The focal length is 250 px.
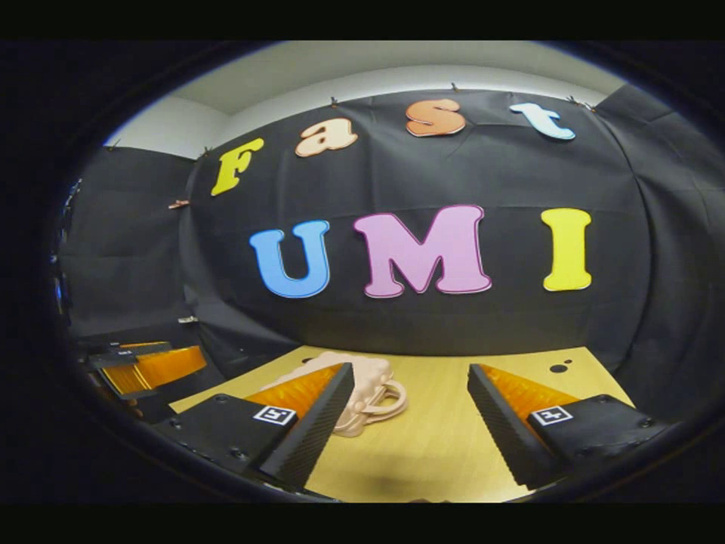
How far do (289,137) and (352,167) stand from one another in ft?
0.972

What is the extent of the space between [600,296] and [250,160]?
4.346 ft

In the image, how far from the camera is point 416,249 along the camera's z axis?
0.650m

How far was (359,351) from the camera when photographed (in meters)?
0.799

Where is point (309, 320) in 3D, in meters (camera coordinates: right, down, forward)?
(-0.197, 0.196, 0.828)

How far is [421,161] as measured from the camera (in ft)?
2.014

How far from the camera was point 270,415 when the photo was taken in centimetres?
7.8

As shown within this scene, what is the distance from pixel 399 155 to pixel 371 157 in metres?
0.088

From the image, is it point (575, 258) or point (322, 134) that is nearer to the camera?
point (575, 258)

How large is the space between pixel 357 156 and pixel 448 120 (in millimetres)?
320

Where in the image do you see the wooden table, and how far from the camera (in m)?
[436, 445], 0.335 m

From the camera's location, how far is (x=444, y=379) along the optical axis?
592 mm

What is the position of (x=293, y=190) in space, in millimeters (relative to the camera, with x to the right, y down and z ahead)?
(-253, -320, 769)

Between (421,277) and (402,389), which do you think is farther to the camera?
(421,277)

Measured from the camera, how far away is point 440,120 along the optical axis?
0.577 metres

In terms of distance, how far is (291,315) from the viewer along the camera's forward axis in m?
0.850

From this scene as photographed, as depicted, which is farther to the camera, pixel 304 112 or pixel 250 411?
pixel 304 112

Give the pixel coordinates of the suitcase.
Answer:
(359, 387)

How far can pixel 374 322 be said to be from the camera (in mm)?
743
